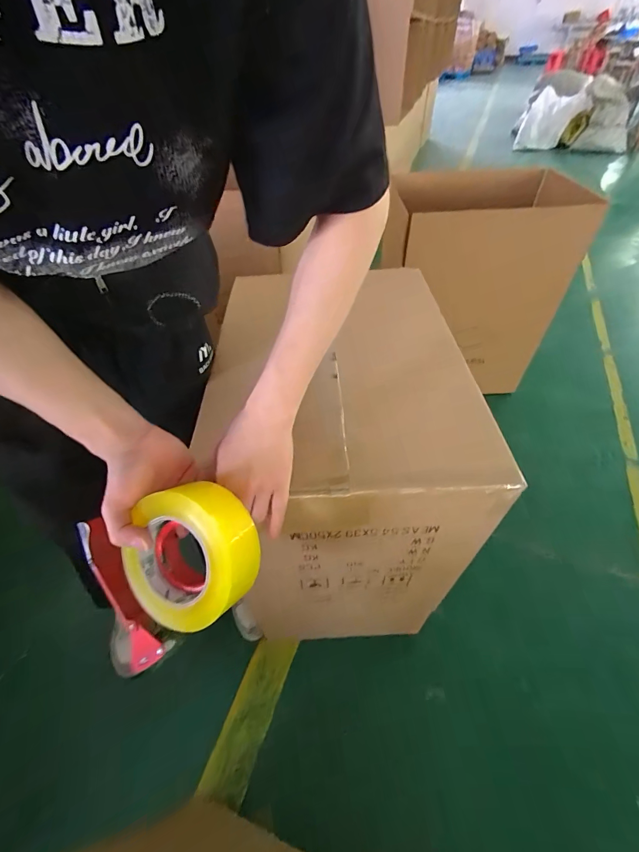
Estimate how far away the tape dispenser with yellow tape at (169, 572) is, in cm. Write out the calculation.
Edge pixels: (106, 598), (259, 537)
Physical size ~ 16.2 cm
Size in pixels = sqrt((259 - 106)**2 + (598 - 537)**2) = 165 px
Focal length ~ 350 px
Depth = focal length * physical size / size in pixels = 350 * 16.2 / 165 = 34.4 cm
